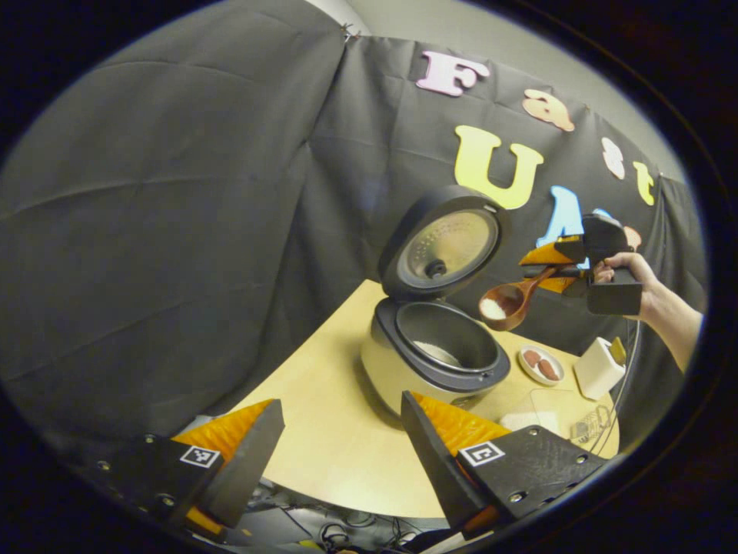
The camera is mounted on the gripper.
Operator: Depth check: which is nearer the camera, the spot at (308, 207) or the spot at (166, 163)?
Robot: The spot at (166, 163).
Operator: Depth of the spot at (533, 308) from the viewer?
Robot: 90.2 cm.
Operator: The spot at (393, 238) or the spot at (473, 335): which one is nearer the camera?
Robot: The spot at (393, 238).
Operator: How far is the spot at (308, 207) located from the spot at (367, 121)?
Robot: 45.6 cm.
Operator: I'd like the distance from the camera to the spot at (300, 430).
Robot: 32.2 cm.
